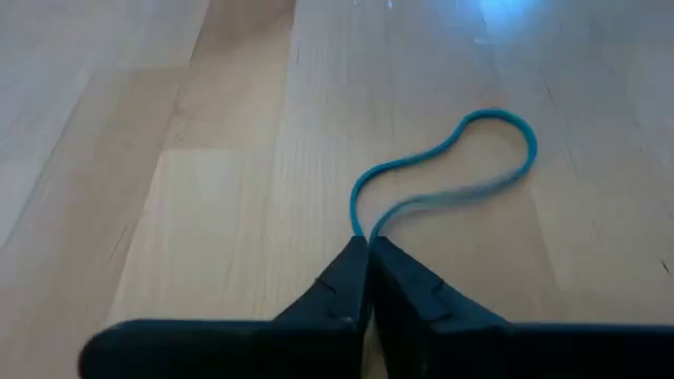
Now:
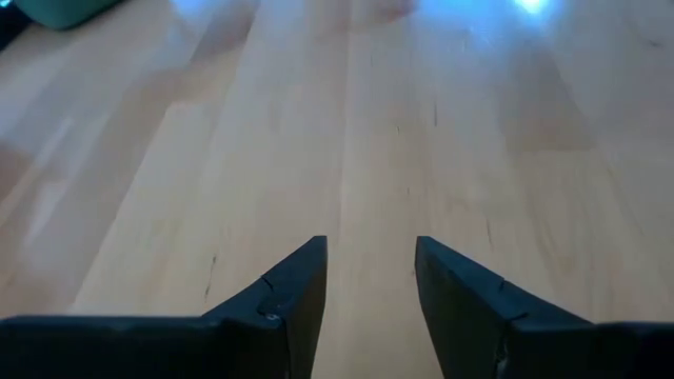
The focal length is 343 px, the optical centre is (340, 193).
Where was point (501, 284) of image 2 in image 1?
on the gripper
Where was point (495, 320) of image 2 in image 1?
on the gripper
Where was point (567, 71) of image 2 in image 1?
out of view
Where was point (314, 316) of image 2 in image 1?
on the gripper
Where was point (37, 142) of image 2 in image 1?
out of view
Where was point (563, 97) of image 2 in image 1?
out of view
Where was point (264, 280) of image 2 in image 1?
on the gripper
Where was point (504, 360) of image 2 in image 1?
on the gripper
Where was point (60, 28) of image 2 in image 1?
out of view
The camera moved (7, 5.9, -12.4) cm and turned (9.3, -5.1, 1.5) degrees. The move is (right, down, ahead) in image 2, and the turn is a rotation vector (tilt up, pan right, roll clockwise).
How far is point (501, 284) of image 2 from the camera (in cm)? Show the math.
Match in image 1: it moves with the camera, so can't triangulate
Depth by eye ≈ 7.3 cm
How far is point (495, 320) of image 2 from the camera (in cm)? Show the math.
Match in image 1: it moves with the camera, so can't triangulate
Depth by eye ≈ 6.1 cm
